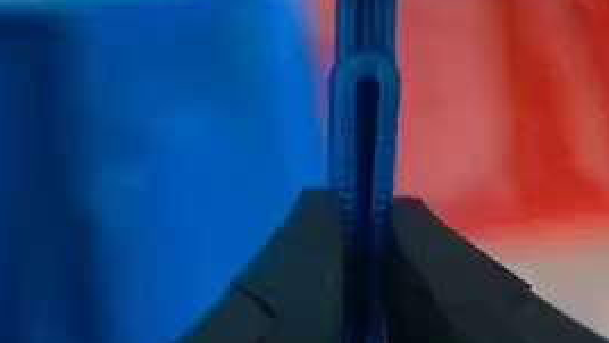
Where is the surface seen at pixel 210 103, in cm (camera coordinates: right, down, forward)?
(-3.1, -2.3, 23.9)

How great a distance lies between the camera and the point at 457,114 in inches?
10.54

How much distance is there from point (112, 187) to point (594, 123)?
161mm

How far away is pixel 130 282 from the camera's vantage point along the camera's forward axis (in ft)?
0.73

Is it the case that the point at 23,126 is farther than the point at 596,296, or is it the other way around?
the point at 596,296

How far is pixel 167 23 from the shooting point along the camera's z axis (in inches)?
9.40

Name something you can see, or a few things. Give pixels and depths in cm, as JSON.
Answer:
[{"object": "blue basket", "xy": [48, 114], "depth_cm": 22.3}]

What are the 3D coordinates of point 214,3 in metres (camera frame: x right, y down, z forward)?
(-0.028, -0.053, 0.228)

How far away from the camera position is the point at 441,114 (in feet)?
0.87

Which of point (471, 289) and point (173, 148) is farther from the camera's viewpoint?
point (173, 148)

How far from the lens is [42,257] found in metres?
0.22

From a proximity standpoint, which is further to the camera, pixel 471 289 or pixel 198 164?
pixel 198 164

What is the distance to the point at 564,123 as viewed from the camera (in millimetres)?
263

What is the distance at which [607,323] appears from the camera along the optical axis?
27.5cm

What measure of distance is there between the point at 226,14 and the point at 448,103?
9.2 centimetres

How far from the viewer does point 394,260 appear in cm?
9.0

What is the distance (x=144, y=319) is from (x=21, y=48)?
0.296 ft
